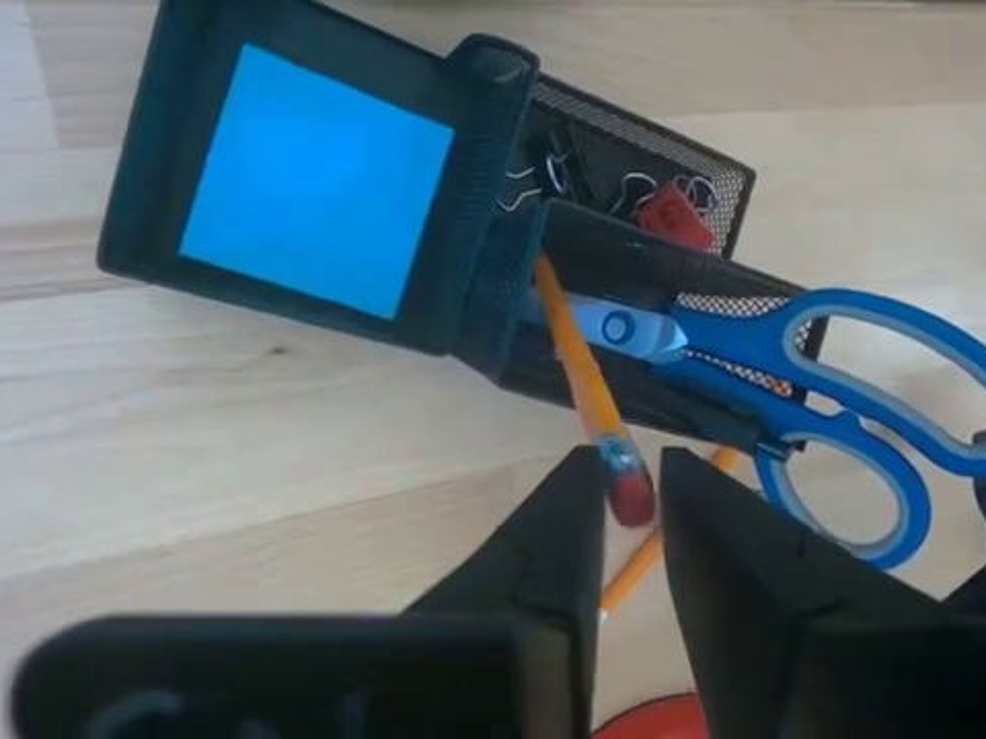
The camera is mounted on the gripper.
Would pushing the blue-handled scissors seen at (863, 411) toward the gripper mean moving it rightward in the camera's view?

no

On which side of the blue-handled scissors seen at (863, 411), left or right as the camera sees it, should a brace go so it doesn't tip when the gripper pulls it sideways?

left

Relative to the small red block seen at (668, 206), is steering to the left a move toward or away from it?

away from

